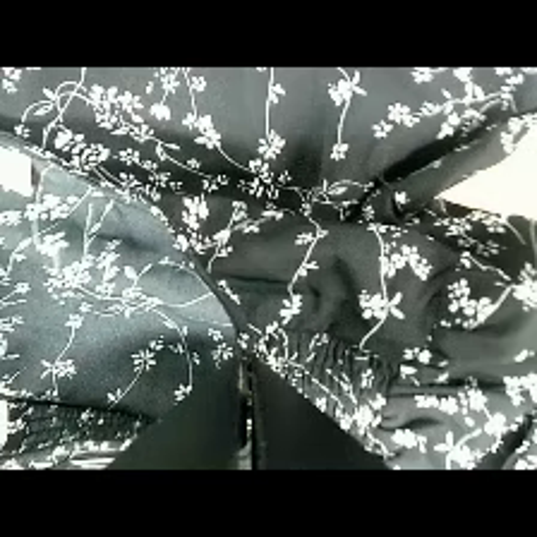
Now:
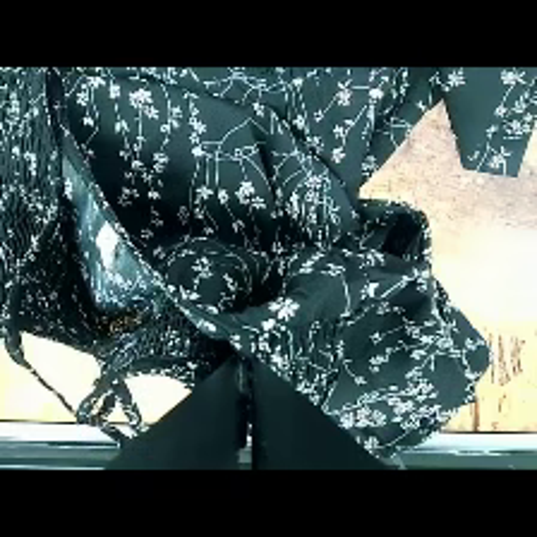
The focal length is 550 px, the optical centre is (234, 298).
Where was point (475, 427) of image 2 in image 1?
out of view
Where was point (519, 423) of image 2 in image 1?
out of view
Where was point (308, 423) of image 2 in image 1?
on the gripper
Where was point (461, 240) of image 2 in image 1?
out of view
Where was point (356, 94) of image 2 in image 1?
out of view
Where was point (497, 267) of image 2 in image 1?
out of view
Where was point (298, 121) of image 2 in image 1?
out of view
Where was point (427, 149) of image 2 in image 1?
out of view
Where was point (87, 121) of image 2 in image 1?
out of view
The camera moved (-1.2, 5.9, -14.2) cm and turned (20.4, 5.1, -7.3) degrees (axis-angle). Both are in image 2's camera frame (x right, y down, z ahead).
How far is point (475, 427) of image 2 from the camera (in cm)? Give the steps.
Same point in image 1: out of view, so can't triangulate
Depth ≈ 39.3 cm
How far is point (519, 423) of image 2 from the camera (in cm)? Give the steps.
Same point in image 1: out of view, so can't triangulate
Depth ≈ 39.3 cm
